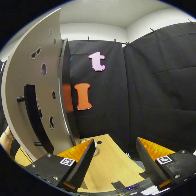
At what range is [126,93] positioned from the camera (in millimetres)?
1145

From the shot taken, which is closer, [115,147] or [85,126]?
[115,147]

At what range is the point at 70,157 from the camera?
0.277ft

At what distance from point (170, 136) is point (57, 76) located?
1.039 metres

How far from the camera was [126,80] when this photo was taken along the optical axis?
1145mm

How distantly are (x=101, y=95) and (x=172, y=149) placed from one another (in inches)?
42.96

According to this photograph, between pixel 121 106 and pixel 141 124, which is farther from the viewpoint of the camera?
pixel 121 106

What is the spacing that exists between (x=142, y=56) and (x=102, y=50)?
55.0 cm

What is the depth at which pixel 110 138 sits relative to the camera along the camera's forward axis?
35.79 inches

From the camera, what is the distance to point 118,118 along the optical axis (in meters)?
1.131

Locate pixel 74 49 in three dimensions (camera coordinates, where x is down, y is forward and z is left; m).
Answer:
(-0.721, 0.971, 0.348)

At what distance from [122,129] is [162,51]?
123.2 centimetres

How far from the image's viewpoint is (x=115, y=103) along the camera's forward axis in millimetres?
1119

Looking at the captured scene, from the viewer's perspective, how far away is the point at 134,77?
1036 mm

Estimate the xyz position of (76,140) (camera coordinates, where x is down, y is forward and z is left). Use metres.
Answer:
(0.326, 0.522, 0.164)

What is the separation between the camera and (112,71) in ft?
3.626

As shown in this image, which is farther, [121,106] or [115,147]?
[121,106]
